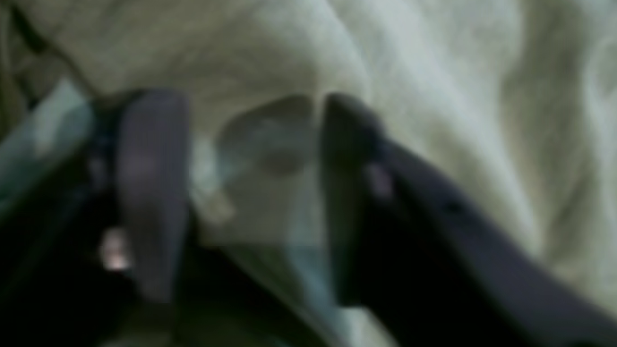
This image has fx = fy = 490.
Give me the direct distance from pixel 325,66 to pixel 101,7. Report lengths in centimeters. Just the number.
4.8

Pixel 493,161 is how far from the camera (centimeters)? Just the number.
15.1

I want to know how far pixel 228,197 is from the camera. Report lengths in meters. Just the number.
0.113

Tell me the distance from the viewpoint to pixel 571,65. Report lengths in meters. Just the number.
0.152

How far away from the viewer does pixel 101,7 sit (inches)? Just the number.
3.7

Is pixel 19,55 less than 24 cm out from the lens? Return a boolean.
True

